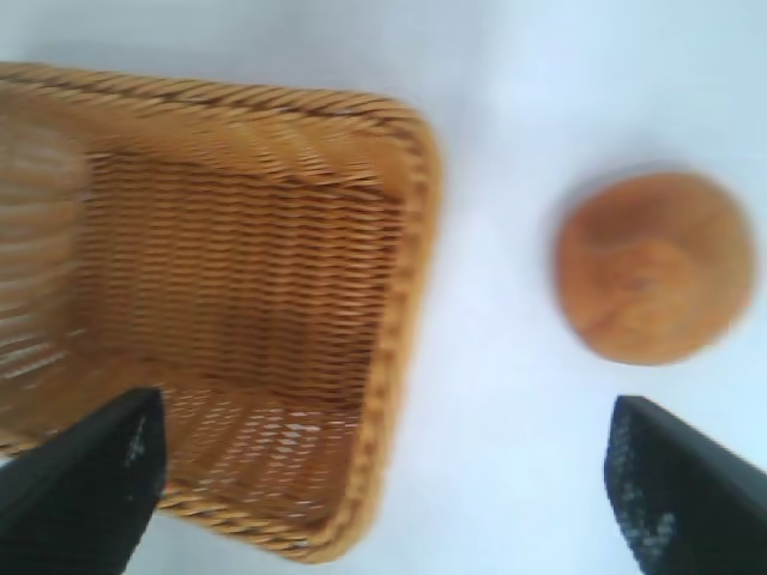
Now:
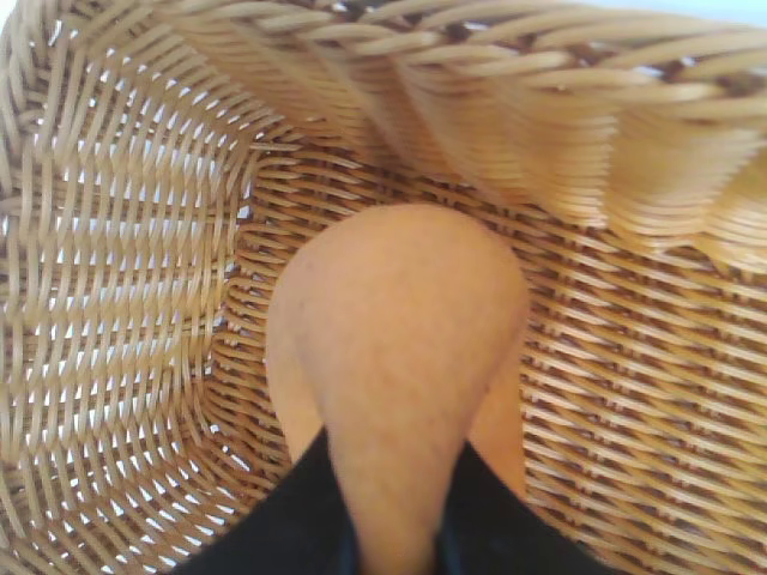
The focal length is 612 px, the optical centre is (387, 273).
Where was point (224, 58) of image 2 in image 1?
[46, 108]
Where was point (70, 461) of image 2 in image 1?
out of view
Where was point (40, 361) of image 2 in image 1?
out of view
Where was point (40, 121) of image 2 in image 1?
out of view
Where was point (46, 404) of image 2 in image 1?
out of view
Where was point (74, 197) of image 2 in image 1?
out of view
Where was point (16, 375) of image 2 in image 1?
out of view
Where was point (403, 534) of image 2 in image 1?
moved
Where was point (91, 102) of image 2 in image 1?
out of view
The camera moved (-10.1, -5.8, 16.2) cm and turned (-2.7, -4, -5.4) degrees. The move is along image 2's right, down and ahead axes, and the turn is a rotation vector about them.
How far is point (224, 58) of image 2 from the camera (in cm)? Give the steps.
Match in image 1: (46, 108)
Lens distortion: small
Without the rotation = (46, 108) rotated by (2.7, 4, 5.4) degrees = (113, 54)
Disparity in x = 113 - 224 = -111 px
Pixels from centre = 113 - 387 = -274 px
Depth = (focal length × move right - pixels from centre × move ahead) / disparity = (612 × (-10.1) - (-274) × 16.2) / (-111) = (-6181.2 - (-4438.8)) / (-111) = -1742.4 / (-111) = 15.7 cm
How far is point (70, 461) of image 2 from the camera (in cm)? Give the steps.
Match in image 1: out of view, so can't triangulate
Depth by eye ≈ 20.6 cm
